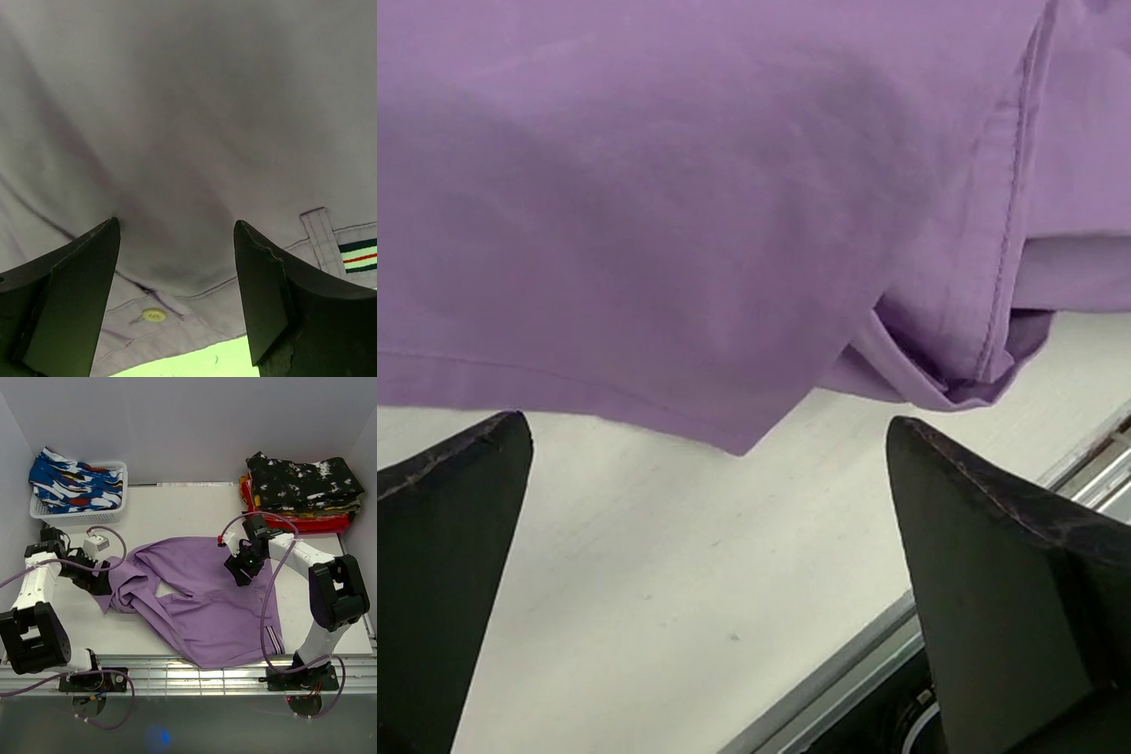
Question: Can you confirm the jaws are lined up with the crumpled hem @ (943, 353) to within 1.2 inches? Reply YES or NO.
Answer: NO

